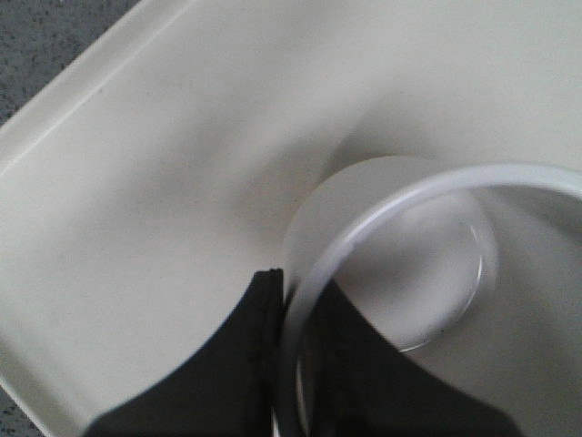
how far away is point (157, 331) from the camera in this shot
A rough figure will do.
0.19 metres
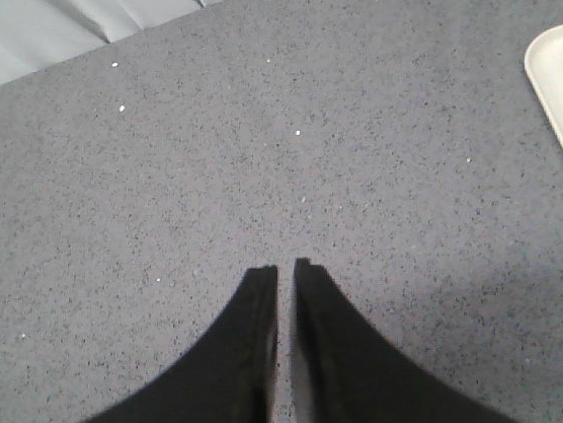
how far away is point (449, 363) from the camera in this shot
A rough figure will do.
0.36 metres
